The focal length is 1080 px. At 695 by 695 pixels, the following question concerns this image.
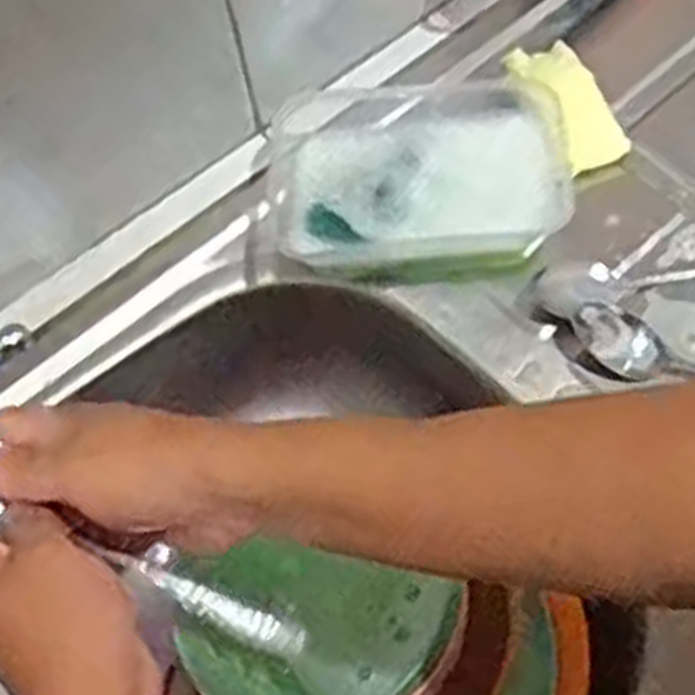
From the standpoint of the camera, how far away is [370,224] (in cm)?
64.8

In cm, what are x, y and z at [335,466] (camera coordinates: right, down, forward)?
(-0.3, 4.3, 40.1)

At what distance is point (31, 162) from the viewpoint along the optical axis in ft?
1.956

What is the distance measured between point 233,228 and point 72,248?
9.7 centimetres

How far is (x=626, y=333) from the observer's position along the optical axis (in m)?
0.603

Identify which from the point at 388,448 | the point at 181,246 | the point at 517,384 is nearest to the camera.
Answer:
the point at 388,448

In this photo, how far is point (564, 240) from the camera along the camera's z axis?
0.645m

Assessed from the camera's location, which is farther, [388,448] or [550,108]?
[550,108]

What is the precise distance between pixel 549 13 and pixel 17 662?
53.9cm

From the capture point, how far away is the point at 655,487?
1.223ft

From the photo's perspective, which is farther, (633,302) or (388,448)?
(633,302)

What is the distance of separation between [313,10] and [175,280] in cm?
18.6

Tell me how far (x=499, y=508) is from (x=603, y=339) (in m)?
0.241

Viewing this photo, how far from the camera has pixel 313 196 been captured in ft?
2.177

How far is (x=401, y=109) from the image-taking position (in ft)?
2.152

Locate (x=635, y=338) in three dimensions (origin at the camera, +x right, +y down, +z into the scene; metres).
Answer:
(0.163, -0.005, 0.604)

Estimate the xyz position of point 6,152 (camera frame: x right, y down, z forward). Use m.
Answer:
(-0.178, -0.104, 0.582)

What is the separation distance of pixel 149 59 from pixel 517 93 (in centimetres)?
22.2

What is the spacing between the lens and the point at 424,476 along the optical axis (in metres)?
0.392

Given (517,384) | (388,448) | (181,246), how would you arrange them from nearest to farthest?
(388,448) → (517,384) → (181,246)

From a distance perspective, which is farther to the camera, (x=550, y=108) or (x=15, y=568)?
(x=550, y=108)

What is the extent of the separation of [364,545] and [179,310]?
278 mm

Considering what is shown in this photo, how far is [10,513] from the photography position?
0.460 metres
